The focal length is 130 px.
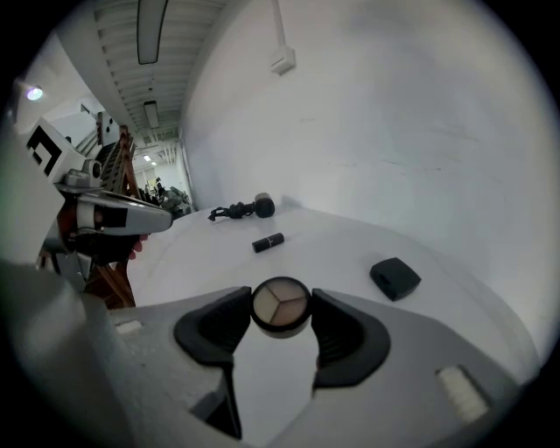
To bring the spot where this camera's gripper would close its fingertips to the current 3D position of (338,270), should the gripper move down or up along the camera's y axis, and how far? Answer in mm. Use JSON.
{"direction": "down", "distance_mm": 30}

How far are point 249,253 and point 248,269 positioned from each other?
49mm

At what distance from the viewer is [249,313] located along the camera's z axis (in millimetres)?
100

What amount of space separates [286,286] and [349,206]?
35.4 cm

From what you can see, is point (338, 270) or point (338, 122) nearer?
point (338, 270)

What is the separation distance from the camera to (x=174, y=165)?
3.392 m

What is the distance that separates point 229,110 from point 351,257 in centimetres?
100.7

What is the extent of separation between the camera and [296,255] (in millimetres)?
268

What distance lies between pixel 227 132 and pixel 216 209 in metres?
0.677

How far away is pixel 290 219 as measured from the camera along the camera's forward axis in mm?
429

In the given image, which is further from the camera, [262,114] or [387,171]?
[262,114]

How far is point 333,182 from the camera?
390mm

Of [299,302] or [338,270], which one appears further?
[338,270]

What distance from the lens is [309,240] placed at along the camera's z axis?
1.020ft

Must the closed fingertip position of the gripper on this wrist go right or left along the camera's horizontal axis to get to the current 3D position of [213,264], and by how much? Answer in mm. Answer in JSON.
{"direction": "left", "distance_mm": 137}

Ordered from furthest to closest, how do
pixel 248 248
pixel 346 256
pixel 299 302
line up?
1. pixel 248 248
2. pixel 346 256
3. pixel 299 302

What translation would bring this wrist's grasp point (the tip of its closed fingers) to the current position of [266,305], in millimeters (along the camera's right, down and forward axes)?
(-6, 16, -6)

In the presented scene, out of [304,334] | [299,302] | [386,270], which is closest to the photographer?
[299,302]

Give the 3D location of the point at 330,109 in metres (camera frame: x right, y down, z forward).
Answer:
(0.143, -0.332, 0.301)

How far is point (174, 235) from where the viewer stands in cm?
39.6

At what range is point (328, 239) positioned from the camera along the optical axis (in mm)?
305

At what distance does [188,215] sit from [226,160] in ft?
1.788

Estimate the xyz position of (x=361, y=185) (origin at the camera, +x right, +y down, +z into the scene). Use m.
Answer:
(0.225, -0.109, 0.329)

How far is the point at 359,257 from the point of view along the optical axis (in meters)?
0.236

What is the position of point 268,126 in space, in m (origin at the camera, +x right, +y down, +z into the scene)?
(-0.056, -0.419, 0.492)

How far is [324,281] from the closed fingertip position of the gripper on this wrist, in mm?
128

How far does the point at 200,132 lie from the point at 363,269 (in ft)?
6.007
